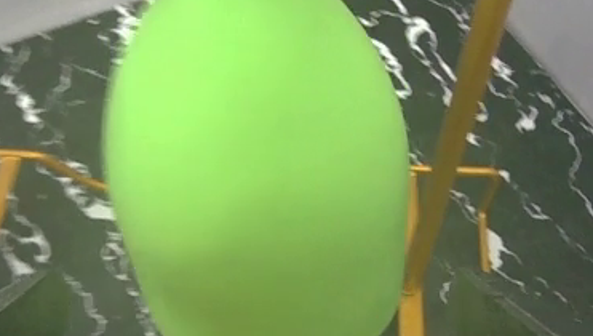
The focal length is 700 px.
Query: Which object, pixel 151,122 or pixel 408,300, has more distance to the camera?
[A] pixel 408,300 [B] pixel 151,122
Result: A
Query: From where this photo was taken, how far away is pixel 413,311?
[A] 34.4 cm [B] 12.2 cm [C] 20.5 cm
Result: A
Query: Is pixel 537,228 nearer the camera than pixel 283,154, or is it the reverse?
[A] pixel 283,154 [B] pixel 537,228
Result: A
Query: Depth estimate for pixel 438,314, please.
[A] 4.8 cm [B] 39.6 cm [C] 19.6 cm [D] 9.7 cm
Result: B
